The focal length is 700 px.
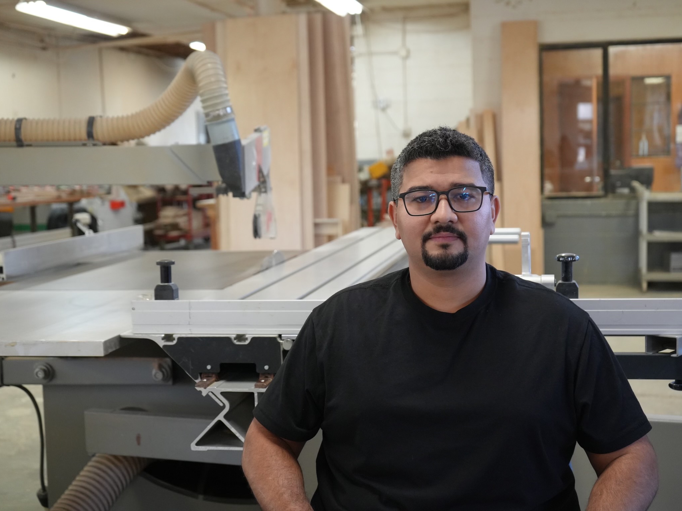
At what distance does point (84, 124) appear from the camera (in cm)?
218

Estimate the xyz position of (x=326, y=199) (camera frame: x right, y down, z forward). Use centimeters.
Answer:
(-11, -41, 514)

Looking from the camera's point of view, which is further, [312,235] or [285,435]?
[312,235]

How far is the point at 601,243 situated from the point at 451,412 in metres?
5.89

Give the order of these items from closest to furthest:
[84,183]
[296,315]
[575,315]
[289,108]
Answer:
[575,315]
[296,315]
[84,183]
[289,108]

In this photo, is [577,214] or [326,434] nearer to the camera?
[326,434]

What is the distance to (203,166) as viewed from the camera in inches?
82.9

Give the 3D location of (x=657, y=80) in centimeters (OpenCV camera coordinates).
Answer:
(302, -167, 664)

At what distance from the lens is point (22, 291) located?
2.40m

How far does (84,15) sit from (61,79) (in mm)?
1998

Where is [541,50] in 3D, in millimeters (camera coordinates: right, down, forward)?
(1852, -1895, 6442)

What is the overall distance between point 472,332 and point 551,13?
5.88m

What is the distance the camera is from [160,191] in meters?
9.28

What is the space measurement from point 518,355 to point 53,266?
2377 mm

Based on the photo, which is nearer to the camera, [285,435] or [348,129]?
[285,435]

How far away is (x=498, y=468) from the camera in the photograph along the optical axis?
114cm

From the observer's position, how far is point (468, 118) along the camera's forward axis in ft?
23.5

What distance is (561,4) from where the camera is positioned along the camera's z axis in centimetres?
631

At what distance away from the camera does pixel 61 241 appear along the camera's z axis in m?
3.13

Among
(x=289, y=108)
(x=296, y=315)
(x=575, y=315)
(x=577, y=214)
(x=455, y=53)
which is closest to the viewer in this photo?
(x=575, y=315)

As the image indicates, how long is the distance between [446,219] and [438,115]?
8382 millimetres

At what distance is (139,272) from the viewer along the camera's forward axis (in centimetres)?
281

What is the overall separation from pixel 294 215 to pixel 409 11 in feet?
16.9
